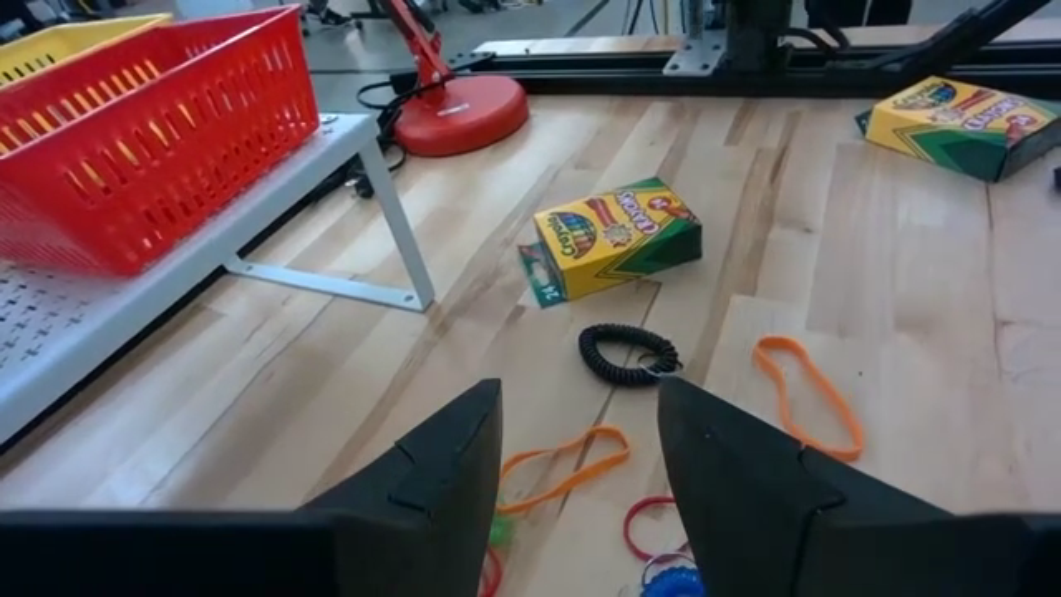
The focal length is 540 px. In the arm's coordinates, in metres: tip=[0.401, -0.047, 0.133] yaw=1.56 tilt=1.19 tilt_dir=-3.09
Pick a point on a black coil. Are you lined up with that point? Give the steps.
Black coil: at (605, 332)
Where the gripper would land if it went straight down: below the image
Offset right in the image ≈ 0.007 m
Offset up in the image ≈ 0.158 m
Image right, in the arm's axes = (cos(yaw), sin(yaw)) = (cos(1.56), sin(1.56)) = (0.011, 1.000)
Image up, in the arm's axes = (-sin(yaw), cos(yaw)) = (-1.000, 0.011)
Move = offset right × image right + offset up × image up = 0.007 × (0.011, 1.000) + 0.158 × (-1.000, 0.011) = (-0.158, 0.009) m
Target = tip + move = (0.401, -0.047) + (-0.158, 0.009) = (0.243, -0.038) m
Distance to move = √((-0.158)² + 0.009²) = 0.158 m
Lined up (within 0.02 m)? 0.158 ≥ 0.02, so no
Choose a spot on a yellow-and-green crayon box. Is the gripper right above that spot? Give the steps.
Yellow-and-green crayon box: at (624, 232)
Where the gripper would land if it went straight down: below the image
Offset right in the image ≈ 0.028 m
Offset up in the image ≈ 0.224 m
Image right, in the arm's axes = (cos(yaw), sin(yaw)) = (cos(1.56), sin(1.56)) = (0.011, 1.000)
Image up, in the arm's axes = (-sin(yaw), cos(yaw)) = (-1.000, 0.011)
Move = offset right × image right + offset up × image up = 0.028 × (0.011, 1.000) + 0.224 × (-1.000, 0.011) = (-0.224, 0.030) m
Target = tip + move = (0.401, -0.047) + (-0.224, 0.030) = (0.177, -0.017) m
Distance to move = √((-0.224)² + 0.030²) = 0.226 m
Lined up (within 0.02 m)? 0.226 ≥ 0.02, so no
